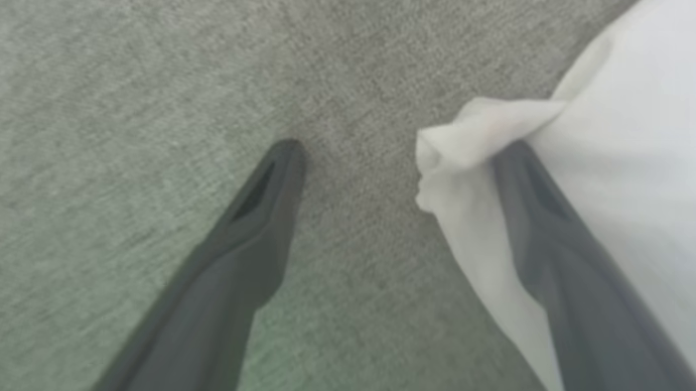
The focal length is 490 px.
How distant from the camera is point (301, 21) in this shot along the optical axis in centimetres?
10.0

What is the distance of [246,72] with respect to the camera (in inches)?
4.06

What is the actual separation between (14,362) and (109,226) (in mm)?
35

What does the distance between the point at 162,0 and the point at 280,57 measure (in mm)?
28

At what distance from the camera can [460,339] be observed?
97 millimetres

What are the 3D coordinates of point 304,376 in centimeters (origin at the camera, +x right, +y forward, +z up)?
(-0.8, 10.5, -3.6)

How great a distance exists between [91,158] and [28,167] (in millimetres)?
14

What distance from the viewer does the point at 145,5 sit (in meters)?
0.104

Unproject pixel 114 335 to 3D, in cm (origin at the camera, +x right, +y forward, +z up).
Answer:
(-4.9, 11.4, -2.9)

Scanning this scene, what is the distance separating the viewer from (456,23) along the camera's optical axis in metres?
0.095

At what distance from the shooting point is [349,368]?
103 millimetres

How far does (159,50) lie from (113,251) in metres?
0.044

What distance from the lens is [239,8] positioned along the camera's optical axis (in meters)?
0.101

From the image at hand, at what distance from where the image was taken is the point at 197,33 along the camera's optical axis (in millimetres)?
103

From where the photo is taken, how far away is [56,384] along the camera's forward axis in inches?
4.56

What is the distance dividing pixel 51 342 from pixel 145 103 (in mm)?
54

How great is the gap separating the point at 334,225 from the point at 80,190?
55 mm

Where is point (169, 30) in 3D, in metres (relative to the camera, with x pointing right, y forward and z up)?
(-0.038, 0.104, 0.035)
